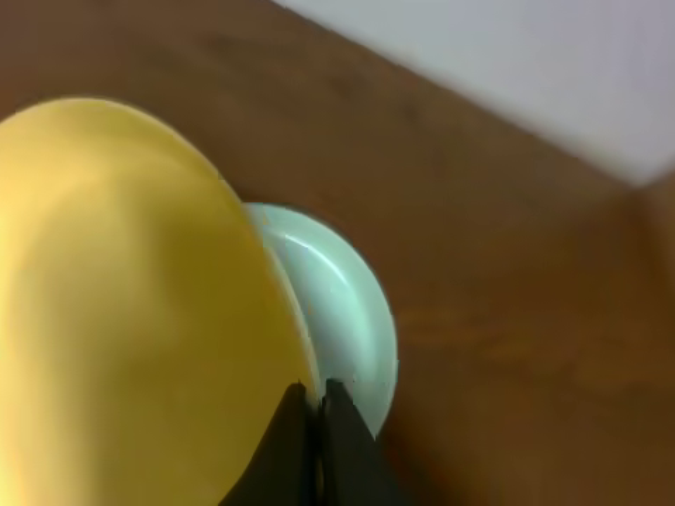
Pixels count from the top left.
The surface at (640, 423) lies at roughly 46.1 centimeters from the camera.
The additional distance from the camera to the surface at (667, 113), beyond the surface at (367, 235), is 20.8 centimeters.
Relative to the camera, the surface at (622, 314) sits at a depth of 52.4 centimeters.
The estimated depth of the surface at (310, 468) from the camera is 6.8 centimeters.
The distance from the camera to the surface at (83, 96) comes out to 33.5 centimeters.
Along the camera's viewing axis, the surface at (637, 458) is 43.8 centimeters out.
